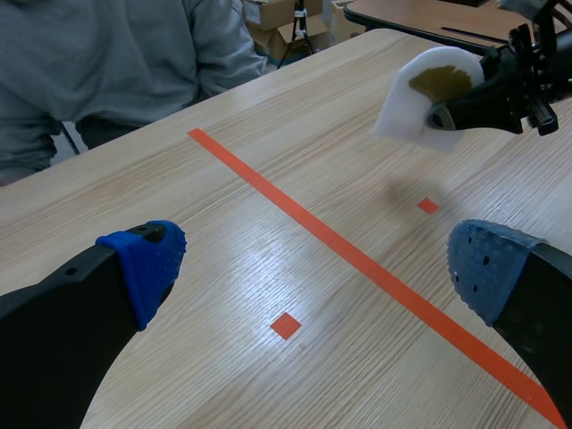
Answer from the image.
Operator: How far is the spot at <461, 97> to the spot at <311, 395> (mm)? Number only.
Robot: 297
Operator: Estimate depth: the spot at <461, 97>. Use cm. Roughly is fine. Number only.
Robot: 33
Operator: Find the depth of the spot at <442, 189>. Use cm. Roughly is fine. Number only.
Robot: 42
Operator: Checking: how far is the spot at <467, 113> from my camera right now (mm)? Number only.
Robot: 330
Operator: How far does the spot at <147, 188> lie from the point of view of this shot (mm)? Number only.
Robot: 439
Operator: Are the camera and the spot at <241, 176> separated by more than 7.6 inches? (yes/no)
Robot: Yes.
